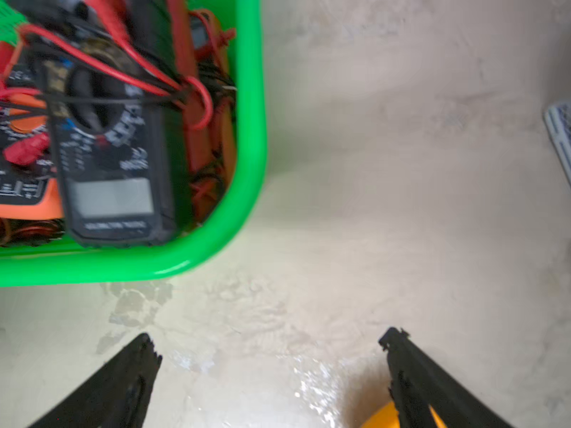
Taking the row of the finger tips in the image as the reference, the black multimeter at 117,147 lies above it.
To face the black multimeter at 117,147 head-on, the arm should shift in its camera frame up.
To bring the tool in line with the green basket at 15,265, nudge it left.
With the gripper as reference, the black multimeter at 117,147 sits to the left.
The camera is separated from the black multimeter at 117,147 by 4.8 inches.
